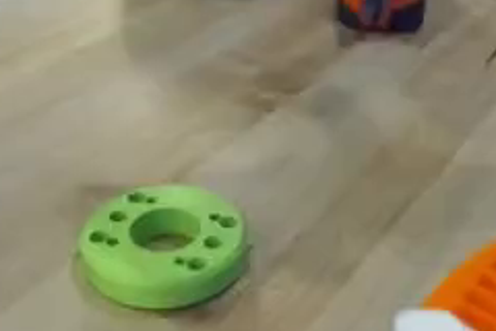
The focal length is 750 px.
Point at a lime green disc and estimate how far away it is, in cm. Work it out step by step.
Location: (162, 243)
Endpoints: (79, 248), (246, 248)
Span in pixels = 246 - 79 = 167 px
Real span ≈ 8.7 cm
Distance = focal length · real span / span in pixels = 750 · 8.7 / 167 = 39.1 cm
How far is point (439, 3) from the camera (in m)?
0.769
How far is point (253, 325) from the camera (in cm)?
39.0
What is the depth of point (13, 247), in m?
0.420
